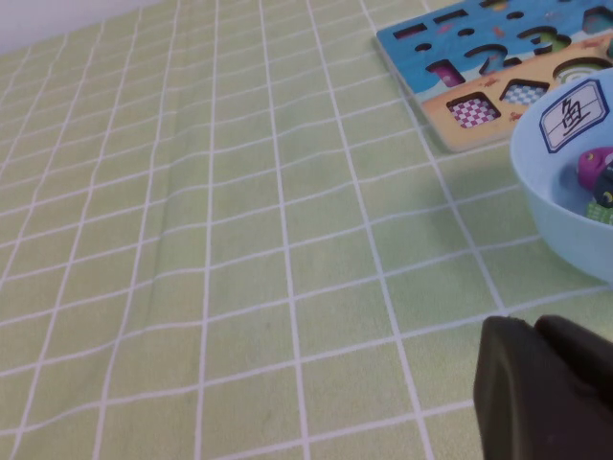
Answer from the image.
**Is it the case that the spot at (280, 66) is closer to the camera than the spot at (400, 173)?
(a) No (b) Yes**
(a) No

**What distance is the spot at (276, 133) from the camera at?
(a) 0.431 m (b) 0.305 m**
(a) 0.431 m

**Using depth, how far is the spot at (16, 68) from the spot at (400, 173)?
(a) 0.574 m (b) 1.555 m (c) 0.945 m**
(a) 0.574 m

